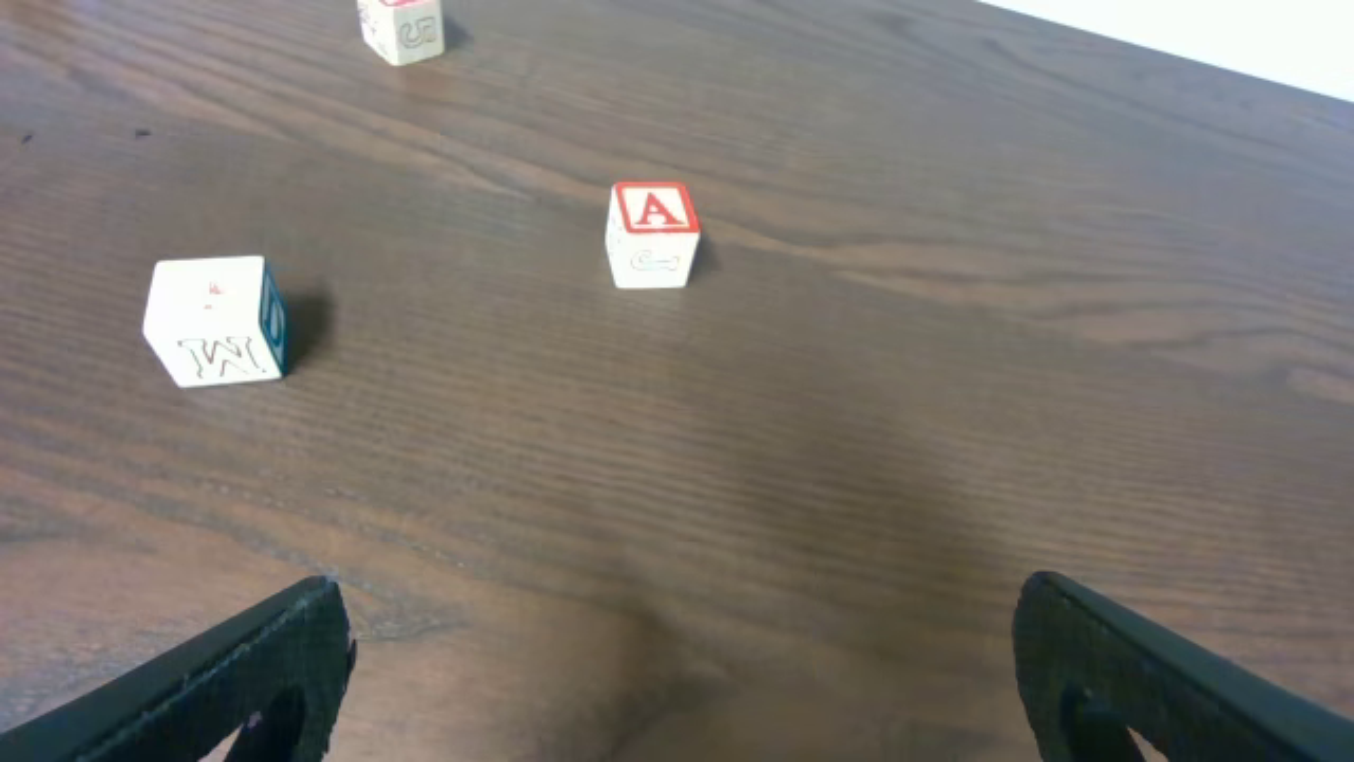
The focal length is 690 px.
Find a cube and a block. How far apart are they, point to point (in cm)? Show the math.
Cube: at (403, 45), depth ≈ 33.3 cm
Block: at (214, 327), depth ≈ 20.3 cm
Difference across the image ≈ 14.7 cm
Depth difference = 33.3 − 20.3 = 13.0 cm
Distance = √(difference across the image² + depth difference²) = √(14.7² + 13.0²) = 19.6 cm
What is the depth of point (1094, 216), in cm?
37.3
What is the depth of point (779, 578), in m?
0.217
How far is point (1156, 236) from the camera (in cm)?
37.3
